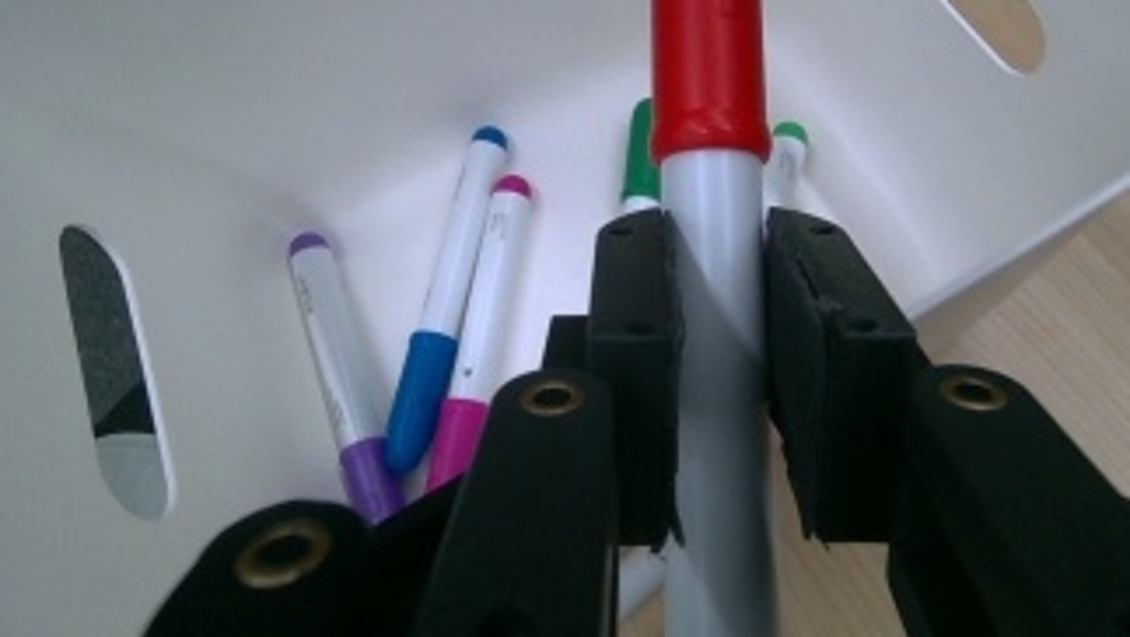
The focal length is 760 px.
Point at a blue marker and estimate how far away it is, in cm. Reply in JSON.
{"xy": [442, 306], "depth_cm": 27.5}
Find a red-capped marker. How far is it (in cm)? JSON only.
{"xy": [708, 22], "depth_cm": 11.3}
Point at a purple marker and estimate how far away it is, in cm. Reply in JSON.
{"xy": [334, 383], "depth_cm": 26.9}
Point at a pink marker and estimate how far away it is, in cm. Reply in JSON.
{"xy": [484, 330], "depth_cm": 27.3}
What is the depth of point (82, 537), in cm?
15.3
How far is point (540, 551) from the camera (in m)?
0.05
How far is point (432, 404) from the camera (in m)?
0.26
